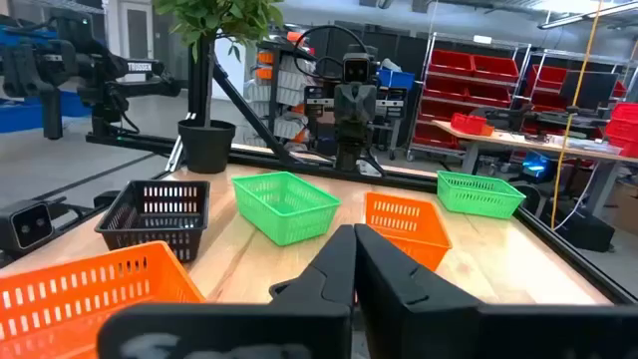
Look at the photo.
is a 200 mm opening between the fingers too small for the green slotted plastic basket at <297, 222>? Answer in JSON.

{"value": false}

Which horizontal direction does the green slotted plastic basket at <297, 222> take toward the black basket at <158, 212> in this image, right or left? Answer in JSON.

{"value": "left"}

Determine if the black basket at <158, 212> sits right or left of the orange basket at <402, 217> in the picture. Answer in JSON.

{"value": "left"}

